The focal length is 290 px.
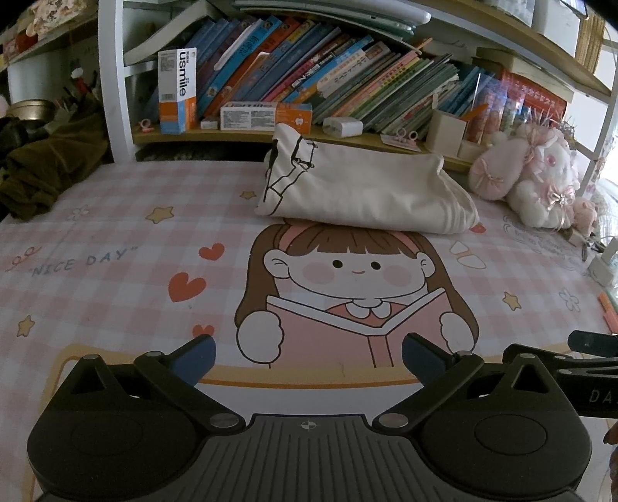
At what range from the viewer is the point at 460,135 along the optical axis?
40.7cm

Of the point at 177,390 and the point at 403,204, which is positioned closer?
the point at 177,390

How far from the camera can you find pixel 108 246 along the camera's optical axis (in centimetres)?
25.4

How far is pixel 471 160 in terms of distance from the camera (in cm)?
42.9

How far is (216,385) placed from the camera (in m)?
0.17

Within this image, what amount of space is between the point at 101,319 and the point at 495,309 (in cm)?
35.7

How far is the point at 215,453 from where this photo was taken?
0.05 m

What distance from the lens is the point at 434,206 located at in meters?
0.30

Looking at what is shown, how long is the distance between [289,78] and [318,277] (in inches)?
13.80

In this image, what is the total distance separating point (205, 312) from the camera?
0.21 m

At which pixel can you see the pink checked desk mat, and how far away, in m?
(128, 270), 0.233 m

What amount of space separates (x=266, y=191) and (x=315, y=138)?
190mm

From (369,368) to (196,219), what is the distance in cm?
23.1

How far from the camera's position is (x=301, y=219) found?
313mm

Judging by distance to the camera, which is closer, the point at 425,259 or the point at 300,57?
the point at 425,259

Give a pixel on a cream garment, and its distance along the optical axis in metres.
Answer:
(359,189), 0.291 metres

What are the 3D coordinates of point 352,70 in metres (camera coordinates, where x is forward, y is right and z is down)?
(0.400, 0.071, -0.328)

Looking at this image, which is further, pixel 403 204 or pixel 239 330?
pixel 403 204

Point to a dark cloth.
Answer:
(43, 166)

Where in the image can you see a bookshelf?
(309, 70)

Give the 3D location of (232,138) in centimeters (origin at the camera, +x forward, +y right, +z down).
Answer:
(41.0, -12.0, -20.1)
